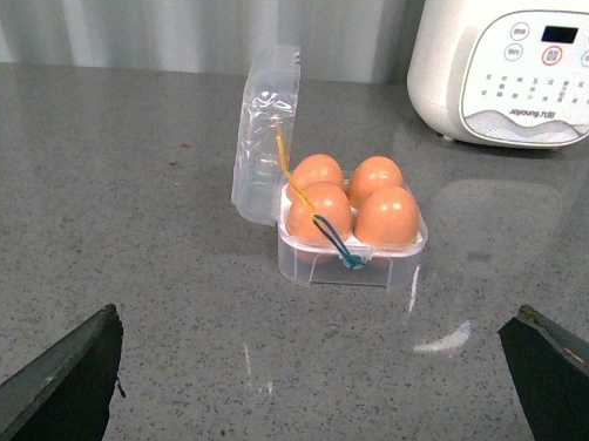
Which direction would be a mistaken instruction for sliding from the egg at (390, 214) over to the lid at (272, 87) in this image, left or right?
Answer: right
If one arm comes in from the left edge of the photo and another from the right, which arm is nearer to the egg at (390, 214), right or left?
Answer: right
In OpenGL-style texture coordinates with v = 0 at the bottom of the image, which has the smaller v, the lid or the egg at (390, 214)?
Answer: the egg
